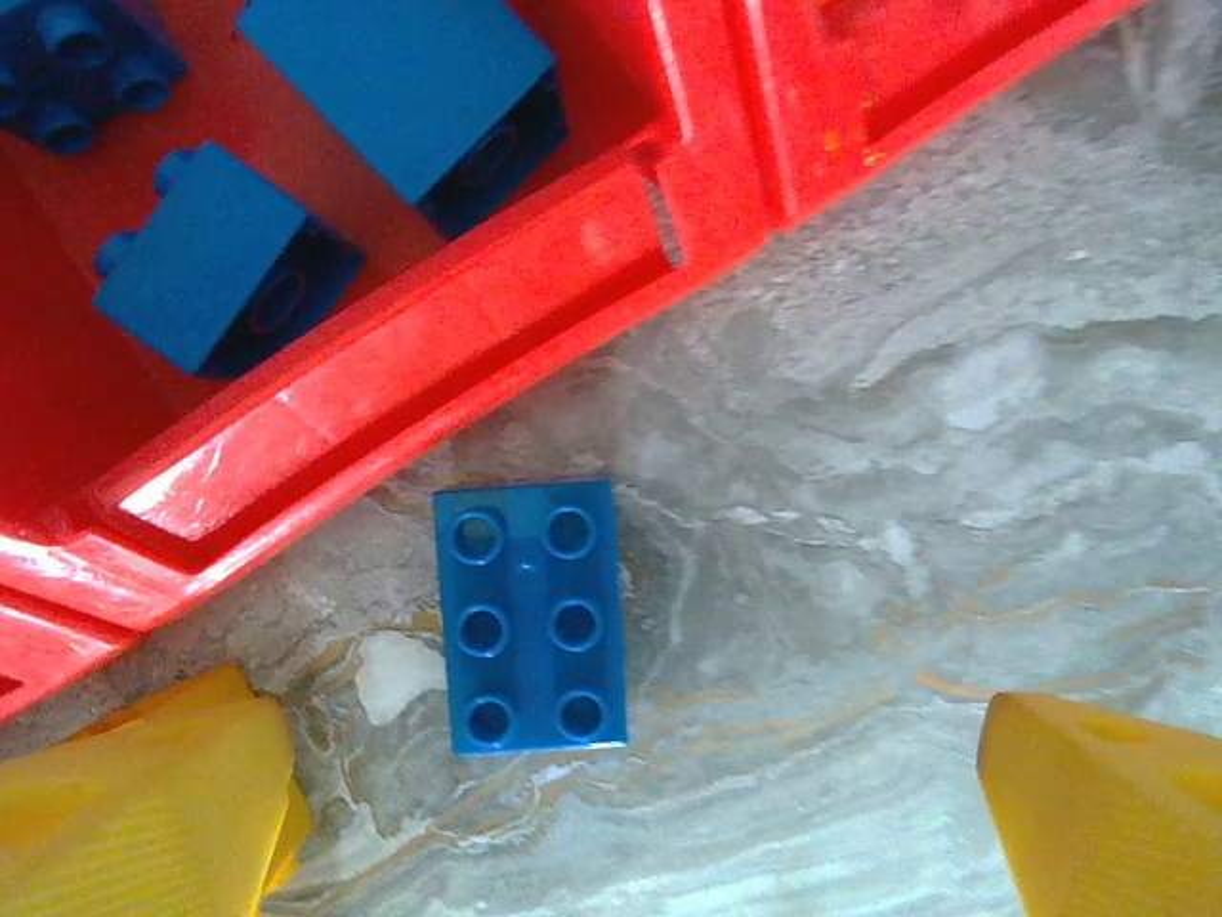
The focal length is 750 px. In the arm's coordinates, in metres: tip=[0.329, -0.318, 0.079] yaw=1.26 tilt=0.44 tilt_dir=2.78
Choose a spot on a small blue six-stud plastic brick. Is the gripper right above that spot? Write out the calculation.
Small blue six-stud plastic brick: at (529, 616)
Where the gripper would land: (625, 657)
Error right in the picture ~ -0.016 m
Error up in the picture ~ 0.008 m
Picture right, in the arm's axes = (cos(yaw), sin(yaw)) = (cos(1.26), sin(1.26)) = (0.306, 0.952)
Picture up, in the arm's axes = (-sin(yaw), cos(yaw)) = (-0.952, 0.306)
Move = error right * picture right + error up * picture up = -0.016 * (0.306, 0.952) + 0.008 * (-0.952, 0.306) = (-0.013, -0.013) m
Goal = tip + move = (0.329, -0.318) + (-0.013, -0.013) = (0.316, -0.331) m
Length of the move = sqrt((-0.013)**2 + (-0.013)**2) = 0.018 m
Lined up (within 0.02 m)? 0.018 < 0.02, so yes
